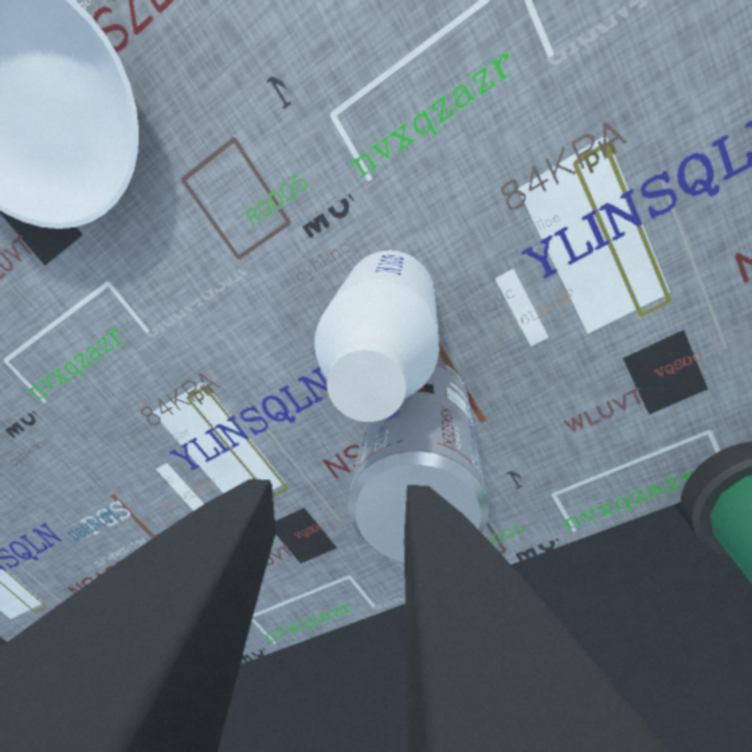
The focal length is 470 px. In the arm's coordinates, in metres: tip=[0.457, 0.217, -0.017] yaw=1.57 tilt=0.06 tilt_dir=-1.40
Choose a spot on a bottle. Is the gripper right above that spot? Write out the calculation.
Bottle: pixel (379, 336)
Spot straight below the gripper: (370, 382)
Offset right in the picture ≈ 0.001 m
Offset up in the picture ≈ 0.013 m
Picture right, in the arm's axes = (cos(yaw), sin(yaw)) = (cos(1.57), sin(1.57)) = (0.001, 1.000)
Picture up, in the arm's axes = (-sin(yaw), cos(yaw)) = (-1.000, 0.001)
Move = offset right × picture right + offset up × picture up = 0.001 × (0.001, 1.000) + 0.013 × (-1.000, 0.001) = (-0.013, 0.001) m
Goal = tip + move = (0.457, 0.217) + (-0.013, 0.001) = (0.444, 0.218) m
Distance to move = √((-0.013)² + 0.001²) = 0.013 m
Lined up (within 0.02 m)? 0.013 < 0.02, so yes
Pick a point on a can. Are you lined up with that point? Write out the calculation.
Can: pixel (418, 457)
Spot straight below the gripper: (370, 382)
Offset right in the picture ≈ 0.020 m
Offset up in the picture ≈ -0.042 m
Picture right, in the arm's axes = (cos(yaw), sin(yaw)) = (cos(1.57), sin(1.57)) = (0.001, 1.000)
Picture up, in the arm's axes = (-sin(yaw), cos(yaw)) = (-1.000, 0.001)
Move = offset right × picture right + offset up × picture up = 0.020 × (0.001, 1.000) + (-0.042) × (-1.000, 0.001) = (0.042, 0.020) m
Goal = tip + move = (0.457, 0.217) + (0.042, 0.020) = (0.499, 0.237) m
Distance to move = √(0.042² + 0.020²) = 0.047 m
Lined up (within 0.02 m)? 0.047 ≥ 0.02, so no
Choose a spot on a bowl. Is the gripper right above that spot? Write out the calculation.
Bowl: pixel (62, 116)
Spot straight below the gripper: (370, 382)
Offset right in the picture ≈ -0.194 m
Offset up in the picture ≈ 0.097 m
Picture right, in the arm's axes = (cos(yaw), sin(yaw)) = (cos(1.57), sin(1.57)) = (0.001, 1.000)
Picture up, in the arm's axes = (-sin(yaw), cos(yaw)) = (-1.000, 0.001)
Move = offset right × picture right + offset up × picture up = -0.194 × (0.001, 1.000) + 0.097 × (-1.000, 0.001) = (-0.097, -0.194) m
Goal = tip + move = (0.457, 0.217) + (-0.097, -0.194) = (0.360, 0.023) m
Distance to move = √((-0.097)² + (-0.194)²) = 0.217 m
Lined up (within 0.02 m)? 0.217 ≥ 0.02, so no
